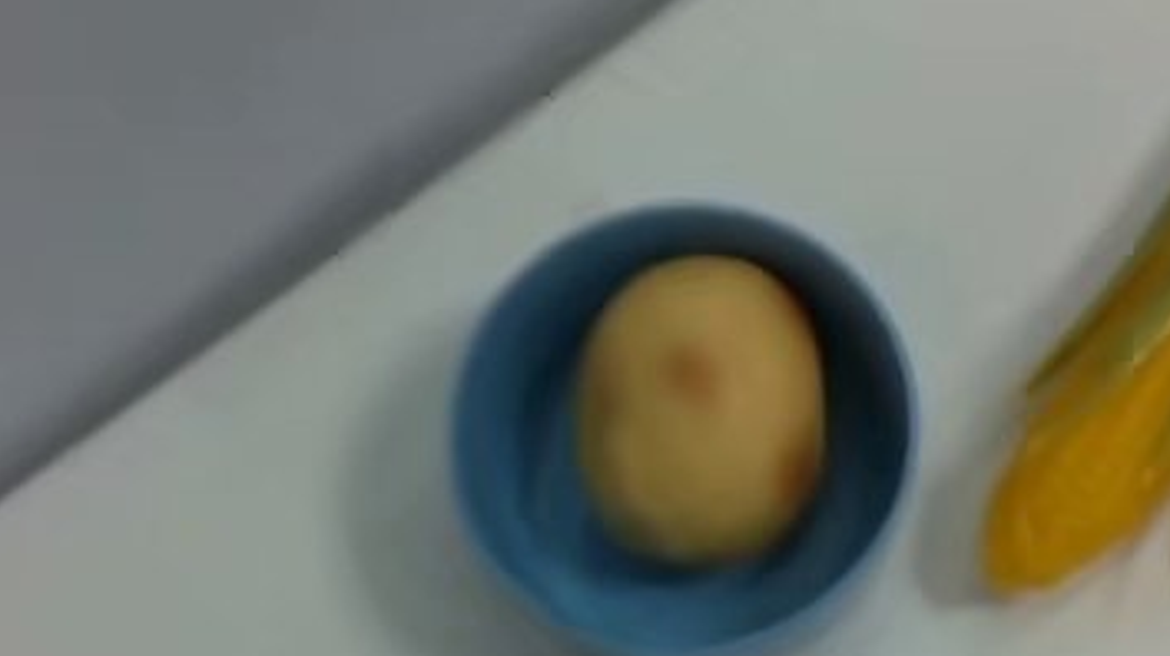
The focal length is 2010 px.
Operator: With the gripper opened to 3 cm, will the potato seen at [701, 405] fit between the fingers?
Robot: no
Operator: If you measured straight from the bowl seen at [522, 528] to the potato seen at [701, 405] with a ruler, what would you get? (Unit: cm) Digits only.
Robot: 7.1
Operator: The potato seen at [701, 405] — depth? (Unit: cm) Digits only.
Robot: 45.4
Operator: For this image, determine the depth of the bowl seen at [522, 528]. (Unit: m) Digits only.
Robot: 0.502
